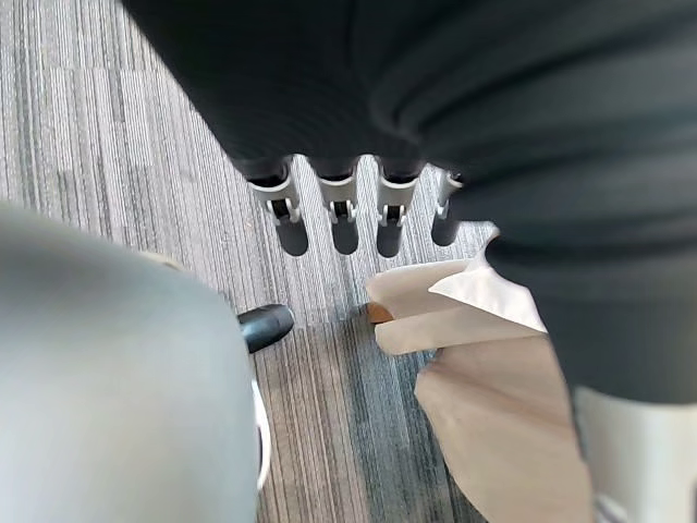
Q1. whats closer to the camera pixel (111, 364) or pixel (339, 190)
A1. Pixel (111, 364)

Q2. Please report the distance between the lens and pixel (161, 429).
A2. 10 centimetres

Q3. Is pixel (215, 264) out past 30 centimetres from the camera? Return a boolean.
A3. True

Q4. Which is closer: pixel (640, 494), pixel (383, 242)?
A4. Pixel (640, 494)

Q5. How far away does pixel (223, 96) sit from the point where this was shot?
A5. 7 centimetres

